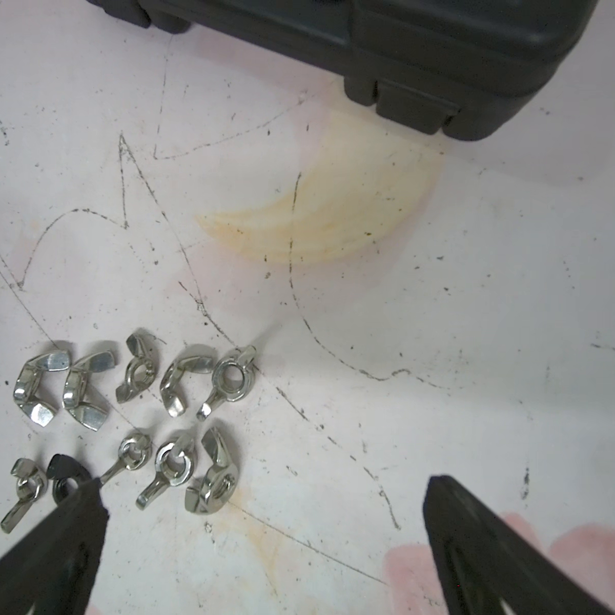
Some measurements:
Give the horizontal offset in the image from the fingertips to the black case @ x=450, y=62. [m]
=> right: 0.063 m
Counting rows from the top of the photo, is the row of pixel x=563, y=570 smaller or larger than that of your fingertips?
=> larger
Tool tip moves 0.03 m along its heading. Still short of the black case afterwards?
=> yep
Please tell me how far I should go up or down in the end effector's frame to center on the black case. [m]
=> up: 0.103 m
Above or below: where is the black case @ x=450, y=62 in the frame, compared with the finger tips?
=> above
